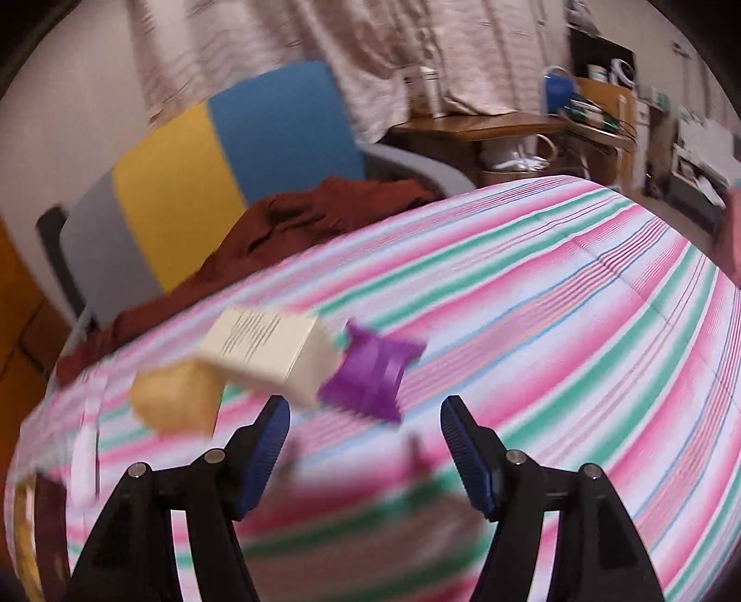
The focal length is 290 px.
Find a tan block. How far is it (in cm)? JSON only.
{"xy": [178, 399], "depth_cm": 17.7}
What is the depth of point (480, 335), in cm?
20.0
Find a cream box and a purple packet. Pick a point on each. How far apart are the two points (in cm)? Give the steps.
Cream box: pixel (273, 350), depth ≈ 17.3 cm
Purple packet: pixel (370, 376), depth ≈ 17.0 cm
Offset in the image plane ≈ 6.3 cm
Depth offset = 17.3 − 17.0 = 0.3 cm
Total distance = √(offset in the image plane² + depth offset²) = √(6.3² + 0.3²) = 6.3 cm
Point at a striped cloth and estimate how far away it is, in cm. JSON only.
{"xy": [580, 324], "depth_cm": 17.8}
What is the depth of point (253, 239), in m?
0.44
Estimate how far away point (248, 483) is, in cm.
6.8
